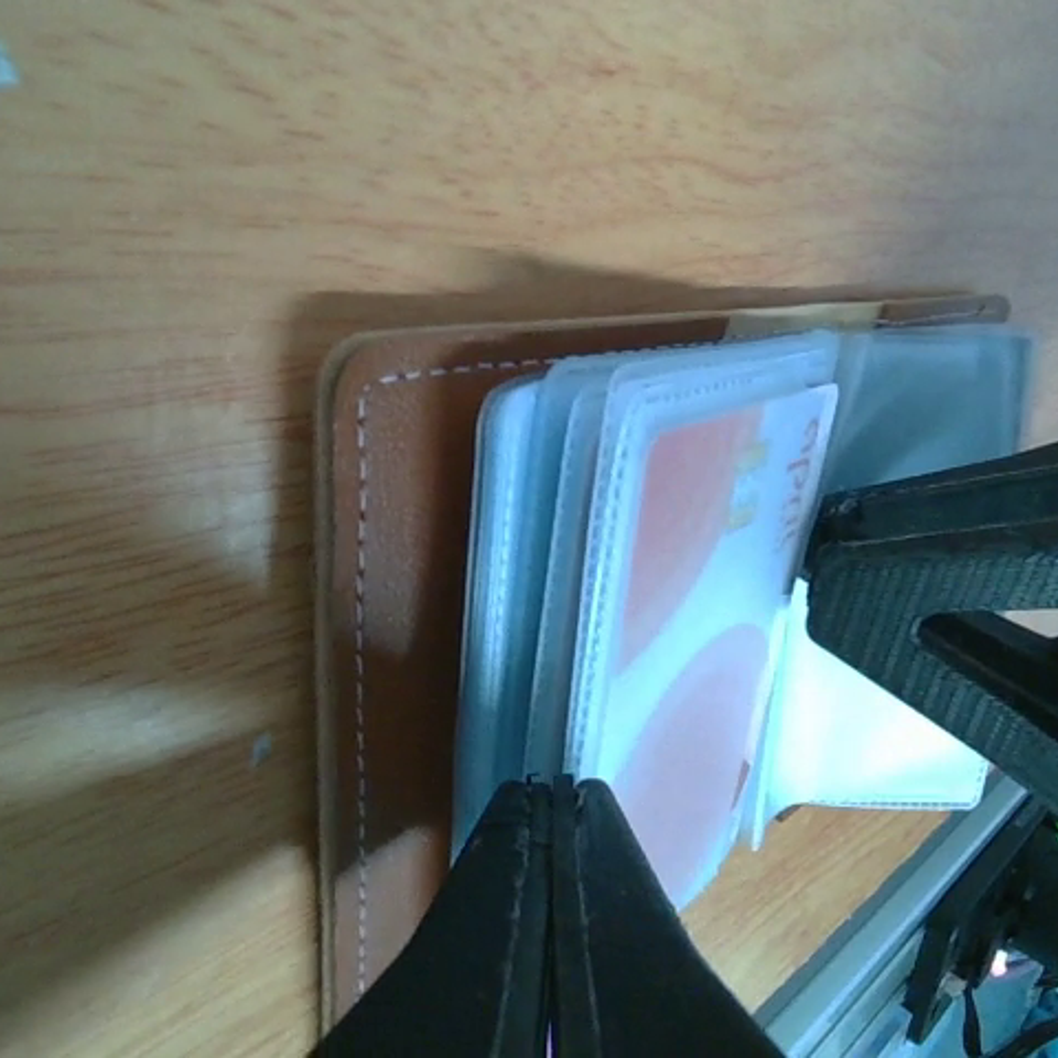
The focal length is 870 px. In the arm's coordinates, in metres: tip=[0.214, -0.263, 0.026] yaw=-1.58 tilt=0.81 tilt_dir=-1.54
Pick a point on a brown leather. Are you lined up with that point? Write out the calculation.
Brown leather: pixel (400, 618)
Spot straight below the gripper: (467, 767)
Offset right in the image ≈ -0.008 m
Offset up in the image ≈ 0.025 m
Image right, in the arm's axes = (cos(yaw), sin(yaw)) = (cos(-1.58), sin(-1.58)) = (-0.009, -1.000)
Image up, in the arm's axes = (-sin(yaw), cos(yaw)) = (1.000, -0.009)
Move = offset right × image right + offset up × image up = -0.008 × (-0.009, -1.000) + 0.025 × (1.000, -0.009) = (0.025, 0.008) m
Goal = tip + move = (0.214, -0.263) + (0.025, 0.008) = (0.239, -0.255) m
Length of the move = √(0.025² + 0.008²) = 0.026 m
Lined up (within 0.02 m)? 0.026 ≥ 0.02, so no
